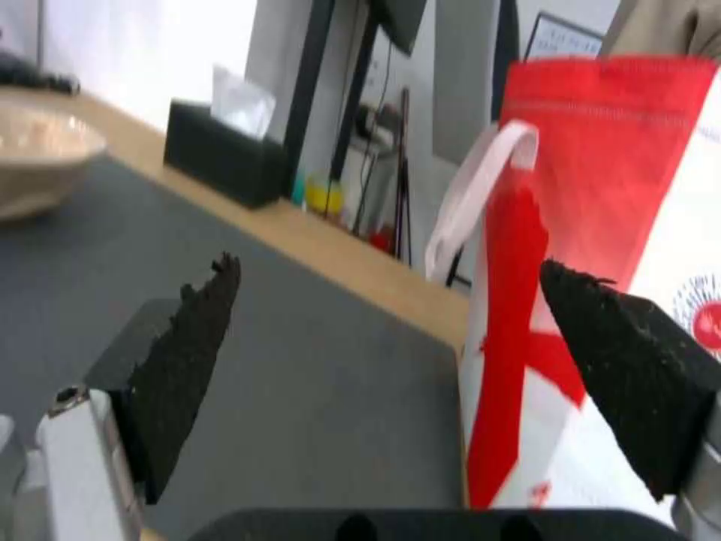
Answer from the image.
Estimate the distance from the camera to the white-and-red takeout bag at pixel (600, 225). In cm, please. 21.1 centimetres
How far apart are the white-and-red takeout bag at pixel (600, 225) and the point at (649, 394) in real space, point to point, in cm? 15.4 centimetres
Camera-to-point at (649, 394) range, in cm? 8.3 centimetres
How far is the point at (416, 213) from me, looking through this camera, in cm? 285.8 centimetres
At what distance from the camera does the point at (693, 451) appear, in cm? 7.5 centimetres
